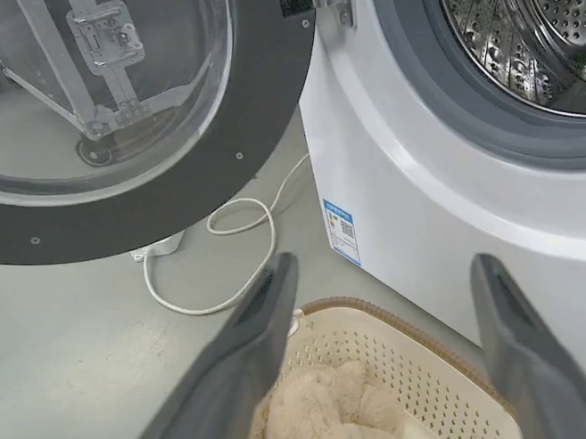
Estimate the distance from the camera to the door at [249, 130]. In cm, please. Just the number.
47.9
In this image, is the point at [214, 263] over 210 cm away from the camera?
No
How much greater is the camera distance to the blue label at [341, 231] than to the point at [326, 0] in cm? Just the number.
24.1
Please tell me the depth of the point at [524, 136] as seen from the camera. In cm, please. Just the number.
35.8
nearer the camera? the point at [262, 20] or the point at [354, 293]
point at [262, 20]
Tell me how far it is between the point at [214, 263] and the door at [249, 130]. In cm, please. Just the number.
42.2
